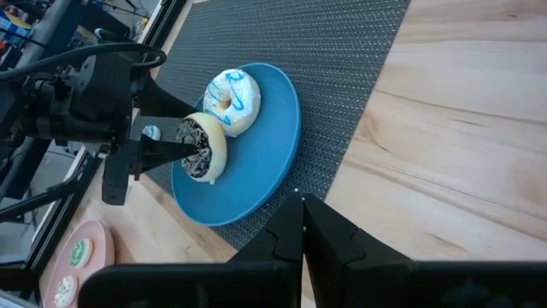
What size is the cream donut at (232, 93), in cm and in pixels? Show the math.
Physical span ≈ 6.3 cm
Edges: (216, 117), (254, 81)
Span in pixels = √((254 - 216)² + (117 - 81)²) = 52 px
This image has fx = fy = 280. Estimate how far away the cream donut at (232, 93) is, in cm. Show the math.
Depth = focal length × physical span / span in pixels = 280 × 6.3 / 52 = 33.9 cm
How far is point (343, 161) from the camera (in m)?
0.258
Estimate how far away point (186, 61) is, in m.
0.527
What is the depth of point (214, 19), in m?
0.519
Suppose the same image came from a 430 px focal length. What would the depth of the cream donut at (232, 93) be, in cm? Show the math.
Depth = focal length × physical span / span in pixels = 430 × 6.3 / 52 = 52.1 cm
